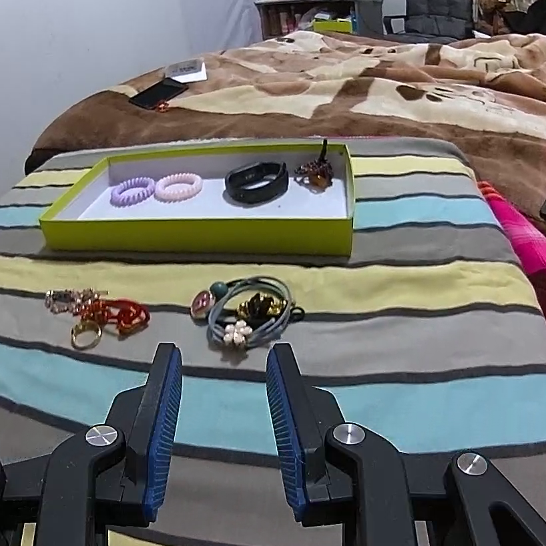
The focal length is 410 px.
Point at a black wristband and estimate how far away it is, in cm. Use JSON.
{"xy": [247, 187], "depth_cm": 41.1}
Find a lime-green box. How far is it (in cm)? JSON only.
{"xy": [307, 219], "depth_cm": 29.0}
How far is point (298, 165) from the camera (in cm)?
41.8
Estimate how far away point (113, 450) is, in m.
0.075
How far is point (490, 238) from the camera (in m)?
0.282
